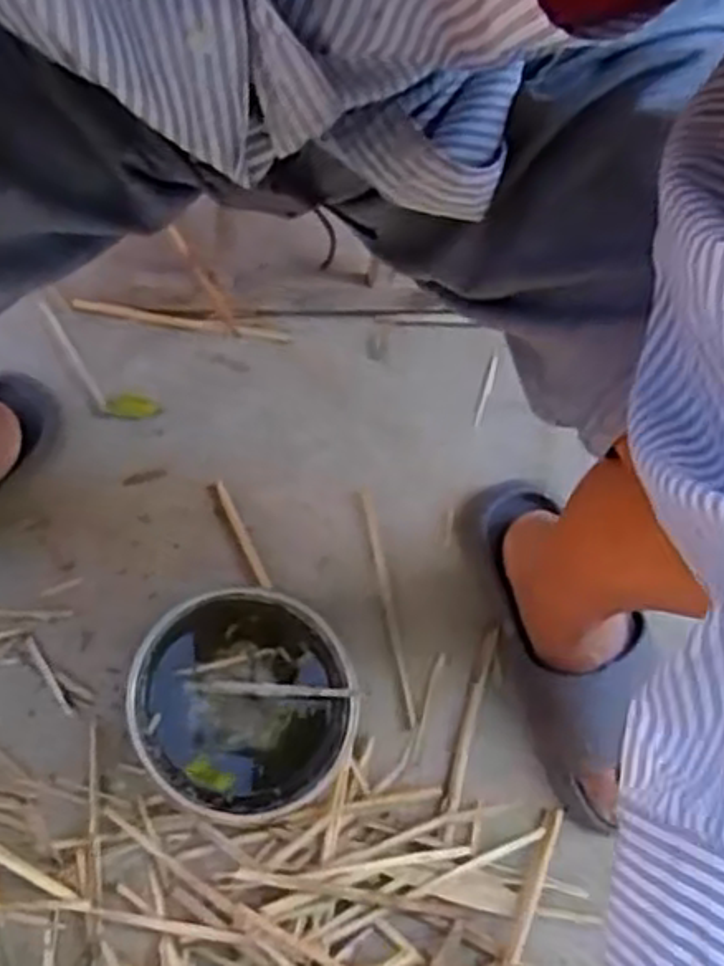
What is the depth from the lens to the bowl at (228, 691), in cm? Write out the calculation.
Edge pixels: (241, 587), (241, 824)
Physical size across the line of sight ≈ 17.7 cm
Size in pixels = 824 - 587 = 237 px
Focal length ≈ 1020 px
Depth = focal length * physical size / size in pixels = 1020 * 17.7 / 237 = 76.2 cm
